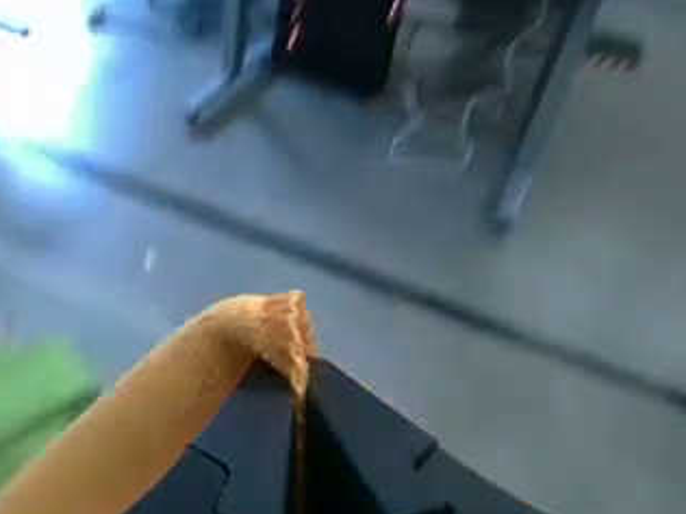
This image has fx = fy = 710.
please estimate depth for the spot at 66,189
a) 225 cm
b) 114 cm
a
please estimate depth for the spot at 226,144
a) 262 cm
b) 864 cm
c) 476 cm
d) 1568 cm
a
please estimate depth for the spot at 402,250
a) 231 cm
b) 163 cm
a
please estimate depth for the spot at 233,482
a) 12 cm
b) 7 cm
b
please estimate depth for the spot at 77,35
a) 142 cm
b) 312 cm
b
please estimate depth for the spot at 424,220
a) 489 cm
b) 347 cm
c) 175 cm
d) 246 cm
d
